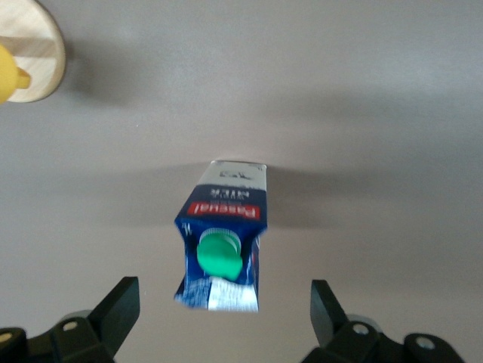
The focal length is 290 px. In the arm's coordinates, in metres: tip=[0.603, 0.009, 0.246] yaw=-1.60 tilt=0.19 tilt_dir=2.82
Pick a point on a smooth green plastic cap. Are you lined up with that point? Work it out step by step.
Smooth green plastic cap: pixel (221, 252)
Going straight down, the gripper lands at: (232, 254)
Error right in the image ≈ -0.008 m
Error up in the image ≈ 0.001 m
Image right, in the arm's axes = (cos(yaw), sin(yaw)) = (cos(-1.60), sin(-1.60)) = (-0.029, -1.000)
Image up, in the arm's axes = (-sin(yaw), cos(yaw)) = (1.000, -0.029)
Move = error right × image right + error up × image up = -0.008 × (-0.029, -1.000) + 0.001 × (1.000, -0.029) = (0.001, 0.008) m
Target = tip + move = (0.603, 0.009) + (0.001, 0.008) = (0.604, 0.017) m
Distance to move = √(0.001² + 0.008²) = 0.008 m
Lined up (within 0.02 m)? 0.008 < 0.02, so yes
